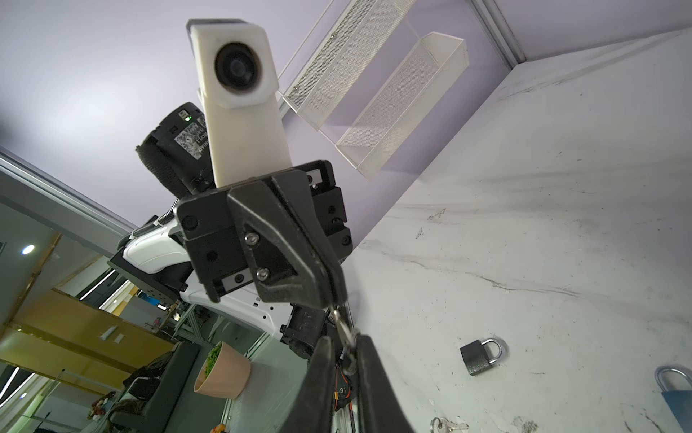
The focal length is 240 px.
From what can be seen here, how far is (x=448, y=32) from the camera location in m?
0.624

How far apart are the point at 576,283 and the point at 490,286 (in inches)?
3.76

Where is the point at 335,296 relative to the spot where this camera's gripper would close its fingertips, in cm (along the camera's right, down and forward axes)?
(-0.1, -2.1, -0.5)

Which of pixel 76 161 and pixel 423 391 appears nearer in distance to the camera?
pixel 423 391

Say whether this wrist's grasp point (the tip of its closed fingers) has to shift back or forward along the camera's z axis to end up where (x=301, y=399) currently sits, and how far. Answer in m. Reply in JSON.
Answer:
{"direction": "back", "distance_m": 0.030}

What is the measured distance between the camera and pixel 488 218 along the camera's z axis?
42.8 cm

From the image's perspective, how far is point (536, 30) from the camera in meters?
0.562

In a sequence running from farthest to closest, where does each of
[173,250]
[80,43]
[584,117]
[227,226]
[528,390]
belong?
[80,43]
[584,117]
[173,250]
[528,390]
[227,226]

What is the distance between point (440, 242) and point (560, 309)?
0.712ft

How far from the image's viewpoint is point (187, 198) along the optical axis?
0.428ft

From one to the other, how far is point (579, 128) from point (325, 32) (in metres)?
0.531

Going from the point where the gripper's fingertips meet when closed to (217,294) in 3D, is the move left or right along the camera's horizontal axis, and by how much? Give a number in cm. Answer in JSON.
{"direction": "left", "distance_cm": 7.8}

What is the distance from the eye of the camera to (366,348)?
0.274 ft

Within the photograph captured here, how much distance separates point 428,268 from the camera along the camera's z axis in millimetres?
467

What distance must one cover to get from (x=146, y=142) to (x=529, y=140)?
575 millimetres

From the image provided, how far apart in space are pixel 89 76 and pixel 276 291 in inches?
29.82

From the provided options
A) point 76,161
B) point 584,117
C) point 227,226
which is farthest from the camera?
point 76,161

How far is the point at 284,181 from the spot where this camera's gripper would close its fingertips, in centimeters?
8.3

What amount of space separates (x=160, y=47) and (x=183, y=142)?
54.8cm

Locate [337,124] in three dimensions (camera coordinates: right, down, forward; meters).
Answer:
(-0.011, -0.211, 0.645)

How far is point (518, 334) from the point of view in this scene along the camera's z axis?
297 mm

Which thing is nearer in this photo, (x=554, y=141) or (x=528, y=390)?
(x=528, y=390)

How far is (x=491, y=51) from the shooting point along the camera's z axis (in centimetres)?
65.3

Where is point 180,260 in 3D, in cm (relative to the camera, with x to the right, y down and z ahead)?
(-22.5, 6.6, 33.8)

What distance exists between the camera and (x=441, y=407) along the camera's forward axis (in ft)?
1.035

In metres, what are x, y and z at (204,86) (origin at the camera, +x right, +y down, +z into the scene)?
(-0.063, -0.053, 0.111)
